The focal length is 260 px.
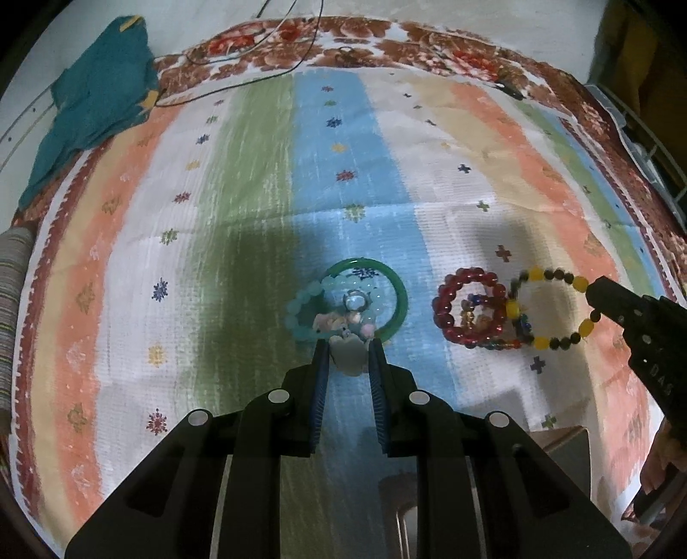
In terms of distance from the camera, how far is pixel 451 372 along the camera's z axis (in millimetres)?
185

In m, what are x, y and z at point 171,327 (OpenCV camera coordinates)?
(-0.147, 0.037, 0.182)

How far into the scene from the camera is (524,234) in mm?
241

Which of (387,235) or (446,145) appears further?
(446,145)

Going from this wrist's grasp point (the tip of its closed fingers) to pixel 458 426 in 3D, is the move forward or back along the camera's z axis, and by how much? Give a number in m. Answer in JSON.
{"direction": "back", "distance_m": 0.070}

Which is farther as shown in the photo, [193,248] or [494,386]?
[193,248]

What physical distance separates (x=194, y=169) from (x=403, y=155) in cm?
25.7

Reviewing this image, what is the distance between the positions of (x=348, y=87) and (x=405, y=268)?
35.8cm

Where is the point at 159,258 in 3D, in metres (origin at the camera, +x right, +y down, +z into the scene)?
(-0.183, -0.024, 0.208)

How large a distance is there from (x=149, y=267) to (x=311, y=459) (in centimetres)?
22.3

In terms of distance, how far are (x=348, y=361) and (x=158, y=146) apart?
0.419 m

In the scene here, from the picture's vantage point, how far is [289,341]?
0.189 meters

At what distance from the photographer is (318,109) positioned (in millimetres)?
325

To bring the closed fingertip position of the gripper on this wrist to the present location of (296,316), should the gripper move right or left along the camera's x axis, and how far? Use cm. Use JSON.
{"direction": "left", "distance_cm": 3.9}

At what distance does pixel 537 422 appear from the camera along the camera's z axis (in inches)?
6.38

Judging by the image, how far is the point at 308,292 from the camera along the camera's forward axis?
0.683 feet

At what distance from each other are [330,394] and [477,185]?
0.268 metres

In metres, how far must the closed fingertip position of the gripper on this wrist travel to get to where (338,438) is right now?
0.078

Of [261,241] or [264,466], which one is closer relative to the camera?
[264,466]

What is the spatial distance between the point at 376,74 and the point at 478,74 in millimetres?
323

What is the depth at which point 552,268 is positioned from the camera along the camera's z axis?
227 millimetres

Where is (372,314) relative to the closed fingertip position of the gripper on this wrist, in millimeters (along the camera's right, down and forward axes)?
(19, -11, 72)

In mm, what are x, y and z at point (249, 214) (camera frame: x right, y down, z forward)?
(-95, -67, 237)

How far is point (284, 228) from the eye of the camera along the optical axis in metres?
0.233

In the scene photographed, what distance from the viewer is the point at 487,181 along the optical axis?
0.272 metres

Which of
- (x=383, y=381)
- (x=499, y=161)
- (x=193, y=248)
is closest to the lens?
(x=383, y=381)

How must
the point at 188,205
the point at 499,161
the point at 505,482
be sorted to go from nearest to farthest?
1. the point at 505,482
2. the point at 188,205
3. the point at 499,161
